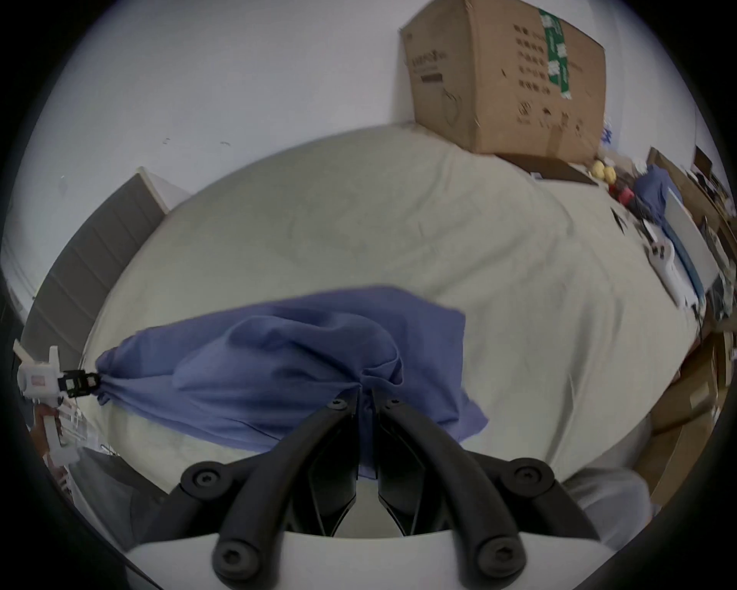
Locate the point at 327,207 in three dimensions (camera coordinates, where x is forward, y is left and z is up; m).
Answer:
(0.345, 0.069, 0.148)

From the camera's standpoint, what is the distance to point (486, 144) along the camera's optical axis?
0.413 m

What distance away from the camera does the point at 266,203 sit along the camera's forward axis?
0.419 metres

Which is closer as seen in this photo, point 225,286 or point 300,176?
point 225,286

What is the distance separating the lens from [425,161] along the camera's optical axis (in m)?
0.416

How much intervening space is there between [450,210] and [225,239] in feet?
1.333

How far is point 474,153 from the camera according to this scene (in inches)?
16.99

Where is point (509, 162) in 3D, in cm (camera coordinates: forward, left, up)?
(38.3, -33.5, 31.5)

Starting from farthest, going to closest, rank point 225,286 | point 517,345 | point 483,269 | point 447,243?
1. point 225,286
2. point 447,243
3. point 483,269
4. point 517,345

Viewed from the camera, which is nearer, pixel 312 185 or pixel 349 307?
pixel 349 307

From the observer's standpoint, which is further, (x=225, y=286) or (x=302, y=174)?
(x=302, y=174)

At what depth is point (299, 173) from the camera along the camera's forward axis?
1.638ft

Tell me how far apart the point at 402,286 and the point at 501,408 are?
14.3 centimetres

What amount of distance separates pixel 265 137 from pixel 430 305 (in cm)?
111.3

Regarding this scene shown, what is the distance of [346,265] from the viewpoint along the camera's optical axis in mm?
248

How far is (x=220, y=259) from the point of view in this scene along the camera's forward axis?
32.0cm

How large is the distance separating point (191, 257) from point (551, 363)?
0.596 meters

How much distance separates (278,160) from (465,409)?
0.927 m

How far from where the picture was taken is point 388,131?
0.688 m

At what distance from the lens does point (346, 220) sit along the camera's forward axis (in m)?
0.308

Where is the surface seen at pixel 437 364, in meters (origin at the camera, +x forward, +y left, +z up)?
(0.154, -0.051, -0.052)

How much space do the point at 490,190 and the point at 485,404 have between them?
0.334 meters

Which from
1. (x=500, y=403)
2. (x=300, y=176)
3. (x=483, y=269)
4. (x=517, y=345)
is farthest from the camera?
(x=300, y=176)
